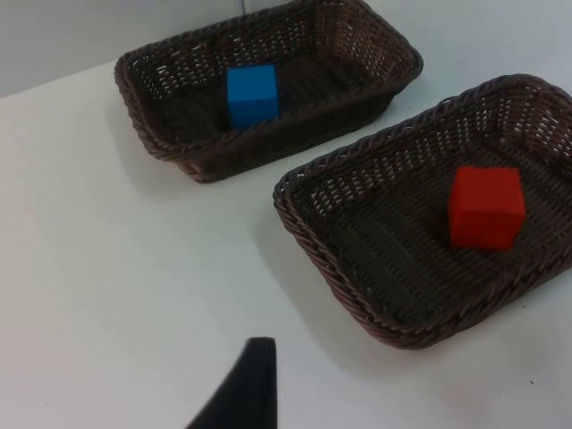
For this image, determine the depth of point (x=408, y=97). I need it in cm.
62.8

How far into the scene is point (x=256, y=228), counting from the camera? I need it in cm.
52.0

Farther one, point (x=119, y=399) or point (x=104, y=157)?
point (x=104, y=157)

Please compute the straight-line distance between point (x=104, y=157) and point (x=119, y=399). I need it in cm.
28.4

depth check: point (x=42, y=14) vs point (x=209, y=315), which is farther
point (x=42, y=14)

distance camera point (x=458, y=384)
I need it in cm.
40.9

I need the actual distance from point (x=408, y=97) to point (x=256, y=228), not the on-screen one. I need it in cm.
24.8

